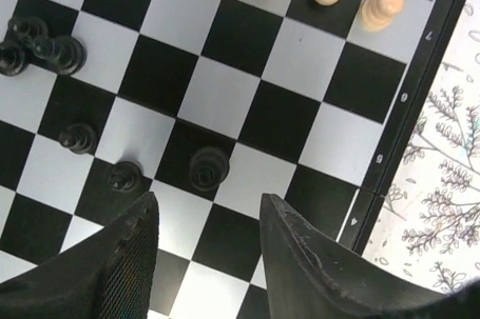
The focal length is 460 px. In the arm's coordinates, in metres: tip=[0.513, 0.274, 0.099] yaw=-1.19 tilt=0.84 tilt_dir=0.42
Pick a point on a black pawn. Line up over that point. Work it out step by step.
Black pawn: pixel (209, 162)
Spot straight below the gripper: (217, 180)
Error right in the picture: about -0.004 m
Error up in the picture: about 0.008 m
Picture right, in the arm's axes = (cos(yaw), sin(yaw)) = (cos(-1.19), sin(-1.19)) = (0.372, -0.928)
Picture up, in the arm's axes = (-sin(yaw), cos(yaw)) = (0.928, 0.372)
Move = error right * picture right + error up * picture up = -0.004 * (0.372, -0.928) + 0.008 * (0.928, 0.372) = (0.006, 0.007) m
Target = tip + move = (0.513, 0.274) + (0.006, 0.007) = (0.519, 0.281) m
Distance to move = sqrt(0.006^2 + 0.007^2) = 0.009 m
Already lined up (within 0.02 m)? 0.009 < 0.02, so yes
